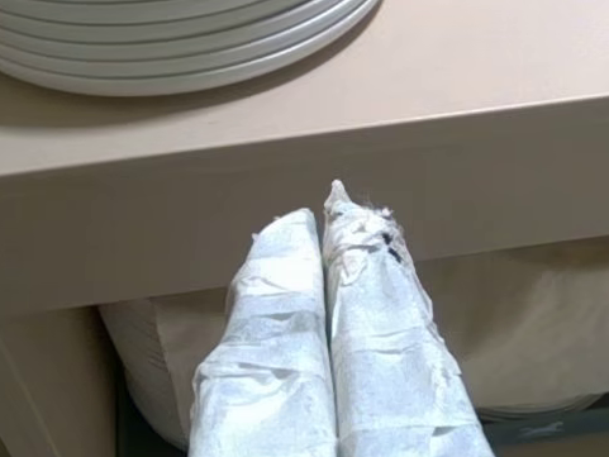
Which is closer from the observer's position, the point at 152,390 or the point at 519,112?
the point at 519,112

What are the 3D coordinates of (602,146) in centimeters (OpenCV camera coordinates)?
(13.4, -3.6, 37.8)

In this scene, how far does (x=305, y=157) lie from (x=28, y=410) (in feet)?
0.826

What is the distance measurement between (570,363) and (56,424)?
0.415 metres

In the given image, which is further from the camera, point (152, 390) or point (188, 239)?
point (152, 390)

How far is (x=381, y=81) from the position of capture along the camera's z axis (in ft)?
1.205

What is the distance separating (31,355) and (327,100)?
252 mm

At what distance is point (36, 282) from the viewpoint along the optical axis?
15.36 inches

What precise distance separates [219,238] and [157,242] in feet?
0.095

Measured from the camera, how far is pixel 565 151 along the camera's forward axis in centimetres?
37.6

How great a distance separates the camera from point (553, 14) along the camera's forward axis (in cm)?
39.9

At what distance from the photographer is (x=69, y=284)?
393 mm

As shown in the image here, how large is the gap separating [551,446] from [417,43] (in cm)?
50.2

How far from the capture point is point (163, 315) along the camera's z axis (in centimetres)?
58.1

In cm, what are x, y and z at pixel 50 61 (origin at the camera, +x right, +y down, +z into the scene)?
(-10.9, -7.1, 34.5)

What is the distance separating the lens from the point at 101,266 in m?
0.385

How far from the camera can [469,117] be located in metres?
0.352

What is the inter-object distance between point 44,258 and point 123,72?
0.099 meters

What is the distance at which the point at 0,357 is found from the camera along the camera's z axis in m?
0.437

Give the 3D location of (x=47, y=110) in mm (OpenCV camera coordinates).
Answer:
(-115, -52, 361)
